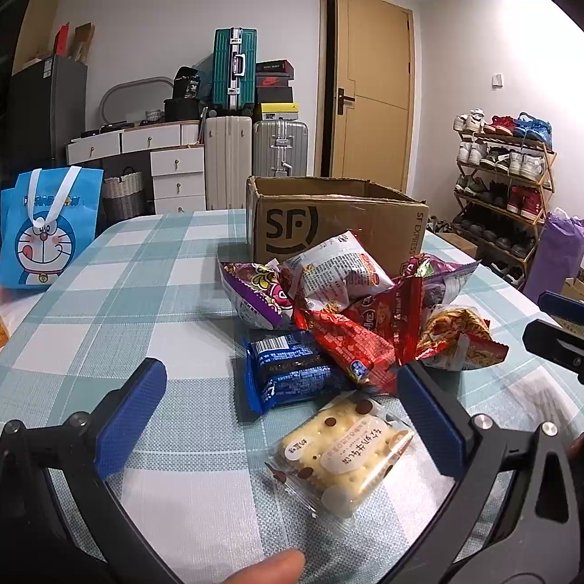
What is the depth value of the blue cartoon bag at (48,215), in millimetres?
464 millimetres from the camera.
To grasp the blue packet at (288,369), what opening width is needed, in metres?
0.07 metres or so.
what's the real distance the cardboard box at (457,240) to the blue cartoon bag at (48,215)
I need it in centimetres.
Looks like 240 centimetres.
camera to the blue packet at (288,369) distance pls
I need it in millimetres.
The blue packet at (288,369) sits about 200 millimetres away.
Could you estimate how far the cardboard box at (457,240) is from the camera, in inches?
It's about 73 inches away.
